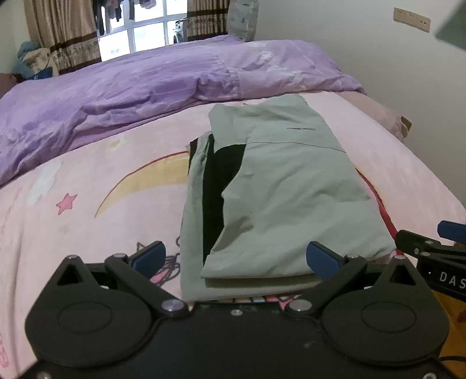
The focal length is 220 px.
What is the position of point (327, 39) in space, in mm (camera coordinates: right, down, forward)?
(715, -1186, 1293)

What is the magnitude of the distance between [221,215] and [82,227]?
0.804 ft

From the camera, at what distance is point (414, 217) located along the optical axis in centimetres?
27.5

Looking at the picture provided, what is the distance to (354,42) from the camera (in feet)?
3.613

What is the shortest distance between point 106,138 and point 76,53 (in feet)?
6.707

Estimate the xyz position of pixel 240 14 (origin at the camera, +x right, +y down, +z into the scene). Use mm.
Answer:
(38, -1988, 1848)

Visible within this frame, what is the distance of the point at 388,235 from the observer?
24.0 centimetres

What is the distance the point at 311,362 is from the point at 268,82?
666 millimetres

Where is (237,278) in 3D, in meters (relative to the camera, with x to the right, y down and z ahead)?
(0.000, 0.097, 0.224)

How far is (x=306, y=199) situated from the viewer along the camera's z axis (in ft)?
0.986

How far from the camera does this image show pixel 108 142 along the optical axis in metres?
0.445

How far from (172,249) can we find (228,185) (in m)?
0.119

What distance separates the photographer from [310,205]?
292 mm

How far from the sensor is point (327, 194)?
30.7cm

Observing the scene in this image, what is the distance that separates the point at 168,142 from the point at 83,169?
206 mm

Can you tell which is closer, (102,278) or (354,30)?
(102,278)

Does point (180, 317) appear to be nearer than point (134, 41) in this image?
Yes

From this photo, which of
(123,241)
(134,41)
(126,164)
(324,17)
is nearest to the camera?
(123,241)

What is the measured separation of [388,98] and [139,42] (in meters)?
3.217

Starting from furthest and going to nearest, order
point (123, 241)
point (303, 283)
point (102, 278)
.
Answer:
1. point (123, 241)
2. point (303, 283)
3. point (102, 278)

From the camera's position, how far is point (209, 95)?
0.589 m

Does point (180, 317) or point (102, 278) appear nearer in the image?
point (180, 317)

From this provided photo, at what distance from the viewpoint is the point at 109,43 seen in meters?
2.197
